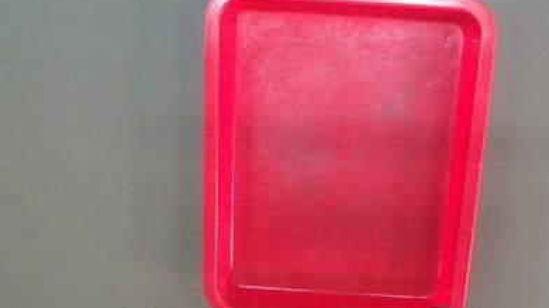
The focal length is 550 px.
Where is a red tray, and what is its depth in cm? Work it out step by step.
Location: (346, 96)
Endpoints: (204, 149), (481, 165)
Apparent size = √((481 − 204)² + (165 − 149)²) = 277 px
True size ≈ 26.4 cm
Depth = focal length × true size / apparent size = 550 × 26.4 / 277 = 52.4 cm
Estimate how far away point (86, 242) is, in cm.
57.1
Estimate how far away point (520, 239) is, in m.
0.56
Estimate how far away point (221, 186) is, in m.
0.54
